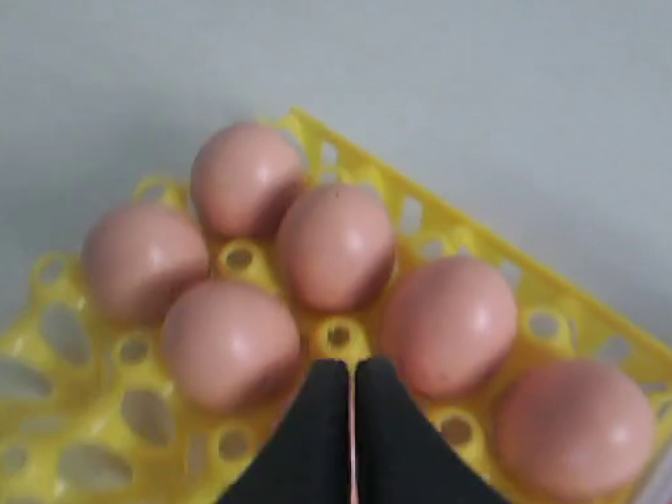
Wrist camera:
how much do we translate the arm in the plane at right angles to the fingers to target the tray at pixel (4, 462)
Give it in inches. left 4.0 in, down 2.4 in
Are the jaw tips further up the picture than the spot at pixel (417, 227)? no
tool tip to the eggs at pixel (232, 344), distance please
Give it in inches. around 2.8 in
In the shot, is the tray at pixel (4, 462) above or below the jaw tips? below
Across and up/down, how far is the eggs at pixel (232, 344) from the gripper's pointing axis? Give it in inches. left 1.3 in, down 0.8 in
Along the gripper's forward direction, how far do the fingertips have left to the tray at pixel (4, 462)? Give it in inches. around 2.3 in
